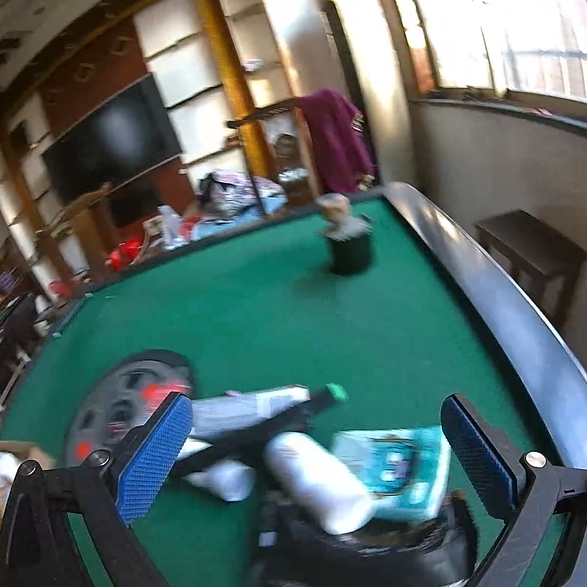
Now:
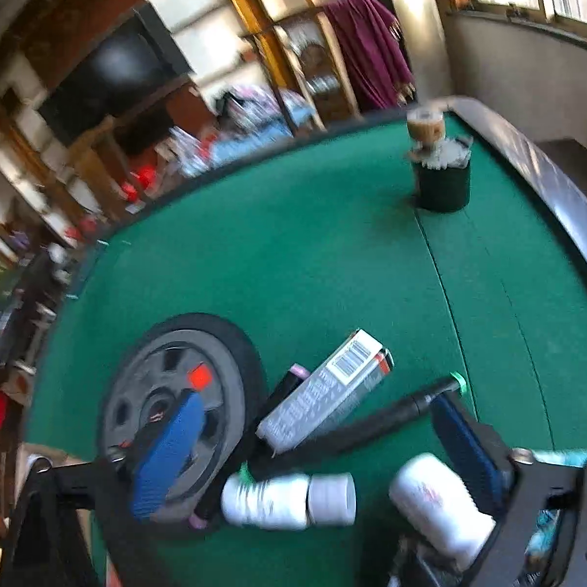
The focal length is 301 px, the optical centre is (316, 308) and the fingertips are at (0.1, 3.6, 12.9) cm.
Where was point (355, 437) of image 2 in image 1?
[258, 434]
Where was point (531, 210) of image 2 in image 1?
[429, 268]
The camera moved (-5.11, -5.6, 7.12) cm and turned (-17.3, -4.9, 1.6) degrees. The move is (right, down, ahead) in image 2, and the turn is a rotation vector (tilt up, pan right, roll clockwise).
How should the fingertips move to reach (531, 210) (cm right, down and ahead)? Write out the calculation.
Match in image 1: (429, 268)
Lens distortion: too large to triangulate
Estimated depth ~ 23.0 cm
Right of the camera ~ 21.3 cm
Down from the camera ~ -9.7 cm
From the fingertips = (right, down, depth) - fingertips = (21.3, -9.7, 23.0) - (0.1, 3.6, 12.9) = (21.2, -13.3, 10.1) cm
Between the fingers? no
